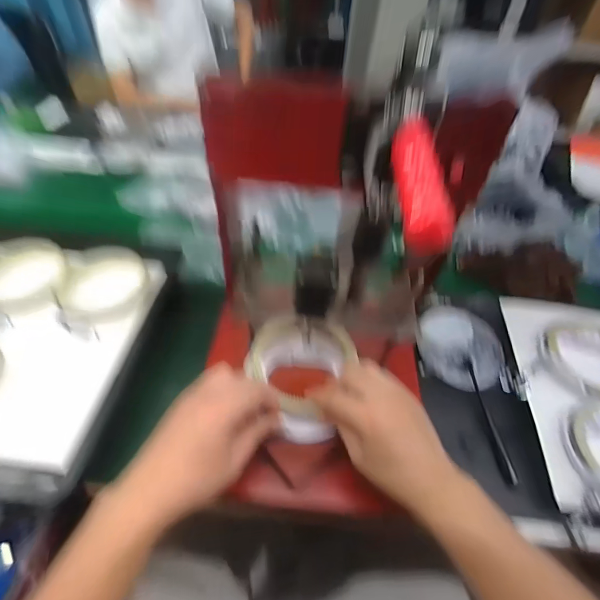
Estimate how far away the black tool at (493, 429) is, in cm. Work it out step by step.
Edge pixels: (463, 359), (514, 487)
Real size across the line of sight ≈ 18.8 cm
Size in pixels = sqrt((514 - 463)^2 + (487 - 359)^2) = 138 px
Focal length ≈ 360 px
Distance = focal length * real size / size in pixels = 360 * 18.8 / 138 = 49.0 cm
